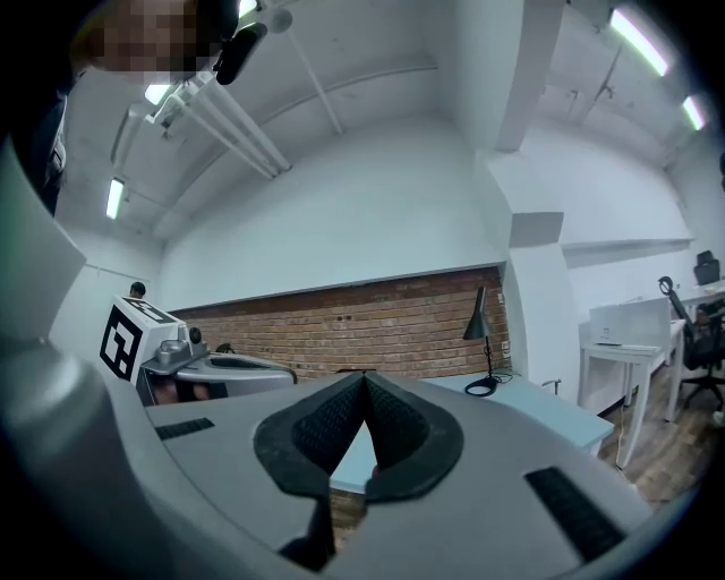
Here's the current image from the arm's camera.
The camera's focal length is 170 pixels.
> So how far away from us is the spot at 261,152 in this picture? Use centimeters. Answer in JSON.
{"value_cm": 137.2}
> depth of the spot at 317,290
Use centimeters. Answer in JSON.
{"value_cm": 132.0}
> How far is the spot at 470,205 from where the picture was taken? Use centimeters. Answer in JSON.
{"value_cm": 100.6}
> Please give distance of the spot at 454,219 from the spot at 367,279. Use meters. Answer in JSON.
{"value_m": 0.708}
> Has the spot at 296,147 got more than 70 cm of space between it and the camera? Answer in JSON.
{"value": true}
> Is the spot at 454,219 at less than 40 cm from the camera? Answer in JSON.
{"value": false}
